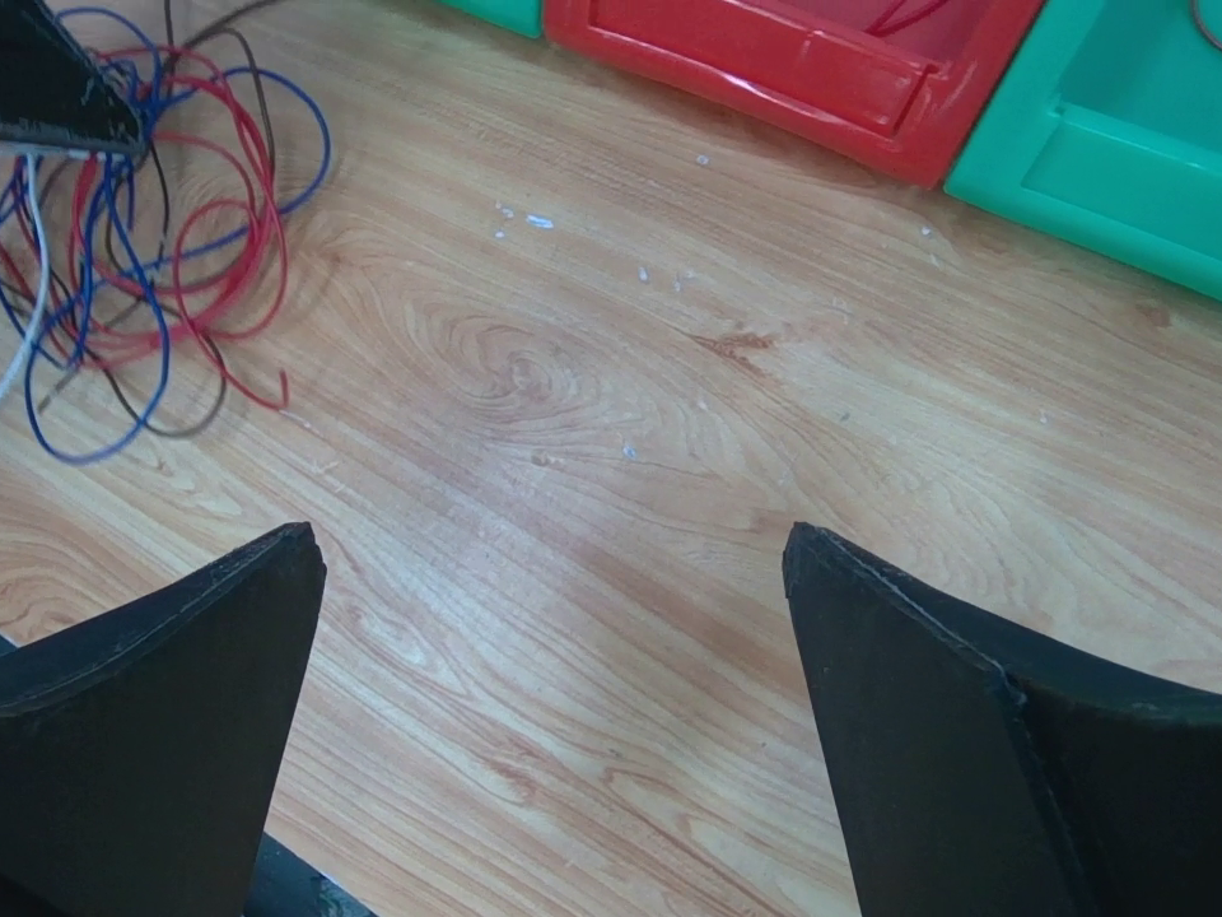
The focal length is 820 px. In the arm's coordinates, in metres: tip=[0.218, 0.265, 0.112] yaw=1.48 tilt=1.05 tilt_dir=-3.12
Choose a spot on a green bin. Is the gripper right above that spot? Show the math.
Green bin: at (1183, 157)
Where the gripper would land: (620, 565)
Error right in the picture ≈ 0.136 m
Error up in the picture ≈ 0.088 m
Picture right, in the arm's axes = (cos(yaw), sin(yaw)) = (cos(1.48), sin(1.48)) = (0.091, 0.996)
Picture up, in the arm's axes = (-sin(yaw), cos(yaw)) = (-0.996, 0.091)
Move = error right · picture right + error up · picture up = 0.136 · (0.091, 0.996) + 0.088 · (-0.996, 0.091) = (-0.075, 0.143) m
Target = tip + move = (0.218, 0.265) + (-0.075, 0.143) = (0.143, 0.408) m
Distance to move = √((-0.075)² + 0.143²) = 0.161 m
Lined up (within 0.02 m)? 0.161 ≥ 0.02, so no
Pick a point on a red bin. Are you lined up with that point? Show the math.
Red bin: at (872, 74)
Where the gripper would land: (620, 565)
Error right in the picture ≈ 0.072 m
Error up in the picture ≈ 0.120 m
Picture right, in the arm's axes = (cos(yaw), sin(yaw)) = (cos(1.48), sin(1.48)) = (0.091, 0.996)
Picture up, in the arm's axes = (-sin(yaw), cos(yaw)) = (-0.996, 0.091)
Move = error right · picture right + error up · picture up = 0.072 · (0.091, 0.996) + 0.120 · (-0.996, 0.091) = (-0.113, 0.083) m
Target = tip + move = (0.218, 0.265) + (-0.113, 0.083) = (0.105, 0.348) m
Distance to move = √((-0.113)² + 0.083²) = 0.140 m
Lined up (within 0.02 m)? 0.140 ≥ 0.02, so no
